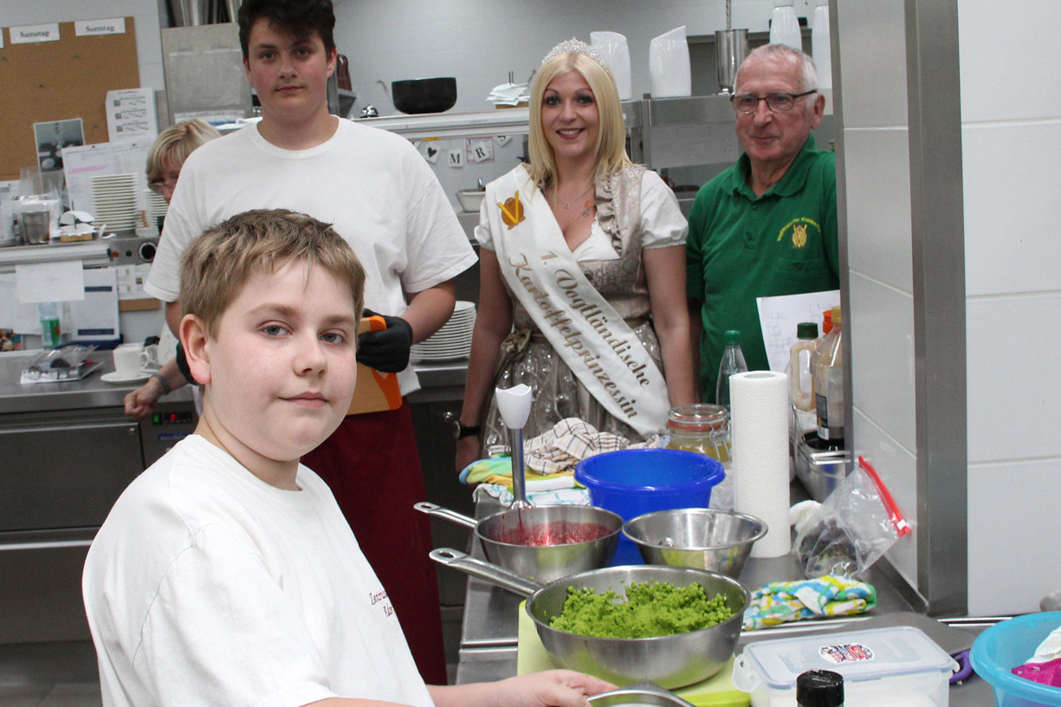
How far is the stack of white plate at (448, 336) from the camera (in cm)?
351.0
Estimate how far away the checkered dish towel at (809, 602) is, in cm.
144.4
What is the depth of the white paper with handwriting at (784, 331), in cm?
216.0
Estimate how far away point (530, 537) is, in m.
1.529
